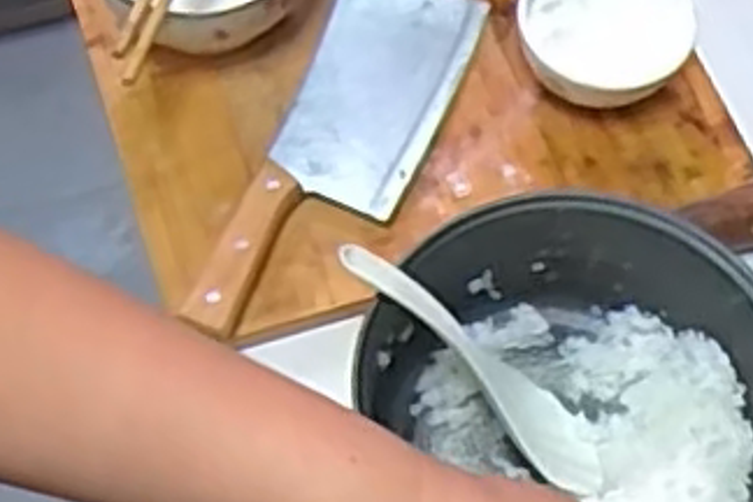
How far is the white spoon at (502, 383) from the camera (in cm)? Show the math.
Opposite edges: (349, 244), (598, 493)
True size across the view ~ 18.0 cm
Size in the image = sqrt((598 - 349)**2 + (493 - 244)**2) = 352 px
Focal length ~ 1290 px
Depth = focal length * true size / size in the image = 1290 * 18.0 / 352 = 66.0 cm
